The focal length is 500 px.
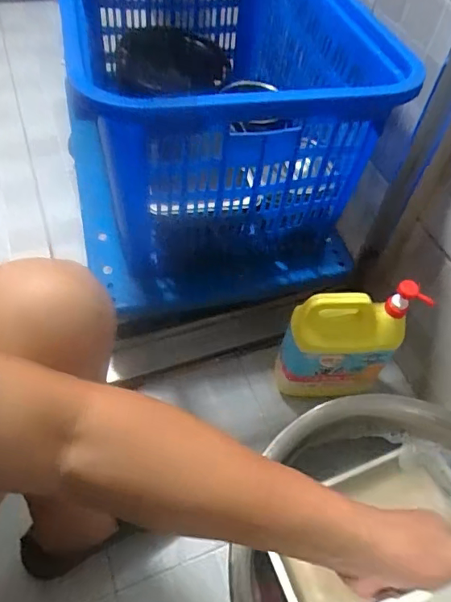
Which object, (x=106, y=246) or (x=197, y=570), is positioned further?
(x=106, y=246)

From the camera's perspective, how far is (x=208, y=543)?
784mm

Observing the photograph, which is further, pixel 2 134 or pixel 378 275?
pixel 2 134

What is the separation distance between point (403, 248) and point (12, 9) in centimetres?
166.1

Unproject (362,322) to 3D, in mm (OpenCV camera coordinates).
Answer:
(213, 33, 772)

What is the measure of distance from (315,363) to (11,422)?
559 mm

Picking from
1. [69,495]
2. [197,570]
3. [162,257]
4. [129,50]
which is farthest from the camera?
[129,50]

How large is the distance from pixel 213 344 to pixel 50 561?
1.404ft

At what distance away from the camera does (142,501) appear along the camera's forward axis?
389 mm

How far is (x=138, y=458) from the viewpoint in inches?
15.35

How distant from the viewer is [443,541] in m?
0.408

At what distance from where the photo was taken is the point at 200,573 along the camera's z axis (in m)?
0.761

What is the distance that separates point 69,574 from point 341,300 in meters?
0.551

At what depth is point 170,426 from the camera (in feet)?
1.324

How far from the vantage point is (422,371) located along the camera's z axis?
3.017ft

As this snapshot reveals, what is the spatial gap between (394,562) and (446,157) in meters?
0.607

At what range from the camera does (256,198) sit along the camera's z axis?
0.756 m

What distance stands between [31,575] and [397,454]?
564 millimetres

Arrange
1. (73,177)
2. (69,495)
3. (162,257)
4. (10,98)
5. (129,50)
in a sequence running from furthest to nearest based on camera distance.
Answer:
(10,98) > (73,177) > (129,50) > (162,257) > (69,495)

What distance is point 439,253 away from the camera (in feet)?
2.637

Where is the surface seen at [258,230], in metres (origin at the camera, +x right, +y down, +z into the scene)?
(0.056, -0.118, 0.819)

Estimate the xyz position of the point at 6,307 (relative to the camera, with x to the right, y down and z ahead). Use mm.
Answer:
(-184, 5, 427)

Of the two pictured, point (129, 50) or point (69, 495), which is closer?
point (69, 495)
